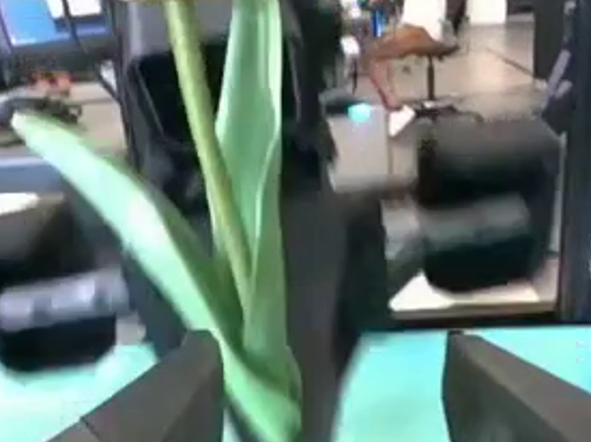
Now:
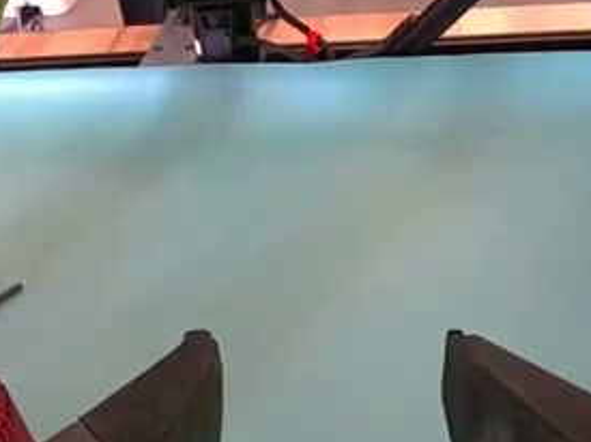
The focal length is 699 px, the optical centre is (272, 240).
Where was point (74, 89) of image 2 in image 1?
hidden
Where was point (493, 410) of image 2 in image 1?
on the gripper
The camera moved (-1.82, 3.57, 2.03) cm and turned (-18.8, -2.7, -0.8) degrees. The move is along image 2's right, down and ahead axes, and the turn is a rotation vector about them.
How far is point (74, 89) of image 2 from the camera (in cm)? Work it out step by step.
Same point in image 1: hidden, so can't triangulate
Depth ≈ 65.0 cm
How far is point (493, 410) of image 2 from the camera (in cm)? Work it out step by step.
Same point in image 1: it moves with the camera, so can't triangulate
Depth ≈ 8.6 cm
